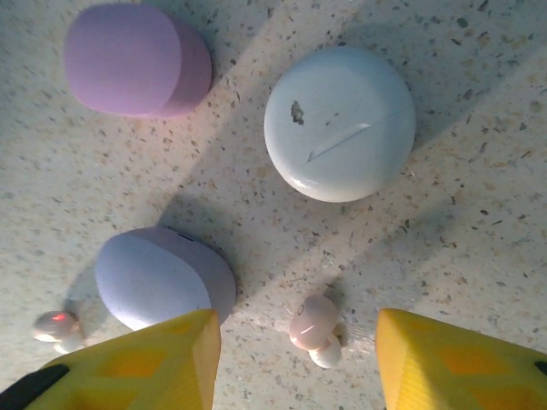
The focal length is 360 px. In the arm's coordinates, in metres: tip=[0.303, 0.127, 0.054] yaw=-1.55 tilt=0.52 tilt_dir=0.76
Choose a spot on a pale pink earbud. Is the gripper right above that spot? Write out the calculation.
Pale pink earbud: pixel (313, 326)
Spot straight below the gripper: (339, 276)
Gap right in the picture ≈ -0.007 m
Gap up in the picture ≈ -0.017 m
Picture right, in the arm's axes = (cos(yaw), sin(yaw)) = (cos(-1.55), sin(-1.55)) = (0.021, -1.000)
Picture up, in the arm's axes = (-sin(yaw), cos(yaw)) = (1.000, 0.021)
Move = gap right · picture right + gap up · picture up = -0.007 · (0.021, -1.000) + (-0.017) · (1.000, 0.021) = (-0.017, 0.007) m
Goal = tip + move = (0.303, 0.127) + (-0.017, 0.007) = (0.286, 0.134) m
Length of the move = √((-0.017)² + 0.007²) = 0.018 m
Lined up (within 0.02 m)? 0.018 < 0.02, so yes
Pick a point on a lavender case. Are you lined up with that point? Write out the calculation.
Lavender case: pixel (162, 276)
Spot straight below the gripper: (339, 276)
Gap right in the picture ≈ -0.062 m
Gap up in the picture ≈ 0.000 m
Picture right, in the arm's axes = (cos(yaw), sin(yaw)) = (cos(-1.55), sin(-1.55)) = (0.021, -1.000)
Picture up, in the arm's axes = (-sin(yaw), cos(yaw)) = (1.000, 0.021)
Move = gap right · picture right + gap up · picture up = -0.062 · (0.021, -1.000) + 0.000 · (1.000, 0.021) = (-0.001, 0.062) m
Goal = tip + move = (0.303, 0.127) + (-0.001, 0.062) = (0.302, 0.189) m
Length of the move = √((-0.001)² + 0.062²) = 0.062 m
Lined up (within 0.02 m)? 0.062 ≥ 0.02, so no
